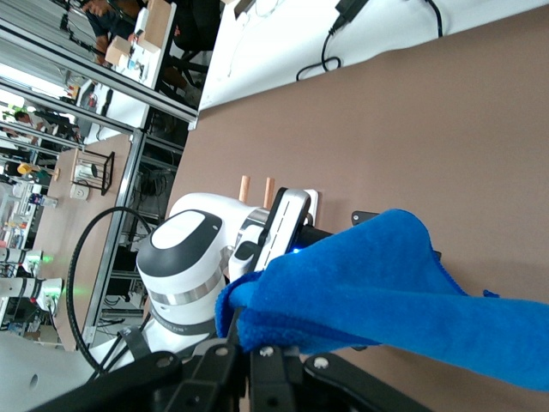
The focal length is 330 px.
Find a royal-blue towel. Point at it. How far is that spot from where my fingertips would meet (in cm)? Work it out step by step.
Where the fingertips would meet: pixel (254, 328), depth: about 16.4 cm
Royal-blue towel: pixel (371, 285), depth: about 14.3 cm
Ahead = object depth - fingertip depth = 14.3 - 16.4 = -2.1 cm
Right of the fingertips: about 5.2 cm
Down from the fingertips: about -2.6 cm
Total distance = sqrt(ahead^2 + right^2 + down^2) = sqrt((-2.1)^2 + 5.2^2 + (-2.6)^2) = 6.2 cm
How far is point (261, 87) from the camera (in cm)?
92.2
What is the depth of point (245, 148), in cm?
90.7
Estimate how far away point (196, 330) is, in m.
0.32
